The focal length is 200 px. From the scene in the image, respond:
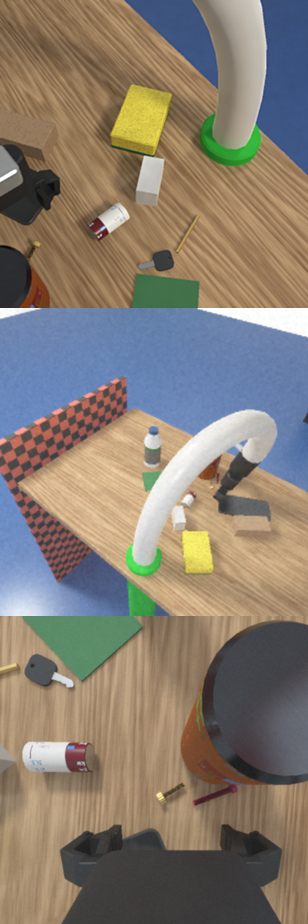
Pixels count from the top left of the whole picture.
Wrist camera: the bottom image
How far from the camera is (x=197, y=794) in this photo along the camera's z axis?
18.9cm

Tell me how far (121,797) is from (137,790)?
1.6cm

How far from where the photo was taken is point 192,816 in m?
0.188

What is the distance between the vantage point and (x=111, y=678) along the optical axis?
20.2cm

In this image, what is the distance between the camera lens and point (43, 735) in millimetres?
201

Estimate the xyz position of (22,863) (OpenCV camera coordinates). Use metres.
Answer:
(-0.122, 0.089, 0.193)

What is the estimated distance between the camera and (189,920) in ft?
0.213

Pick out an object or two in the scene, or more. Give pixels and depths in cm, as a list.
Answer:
- tile (82,627): 20.4 cm
- key (44,672): 20.2 cm
- can (273,707): 8.2 cm
- battery (59,757): 17.2 cm
- bolt (168,793): 18.3 cm

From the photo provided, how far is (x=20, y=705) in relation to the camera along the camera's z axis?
0.669ft

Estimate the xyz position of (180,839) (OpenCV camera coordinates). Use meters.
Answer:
(0.027, 0.069, 0.187)

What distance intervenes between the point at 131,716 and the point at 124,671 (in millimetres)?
44

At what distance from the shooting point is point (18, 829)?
195 mm

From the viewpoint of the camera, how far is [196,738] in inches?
4.29

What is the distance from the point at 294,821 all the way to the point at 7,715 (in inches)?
11.65
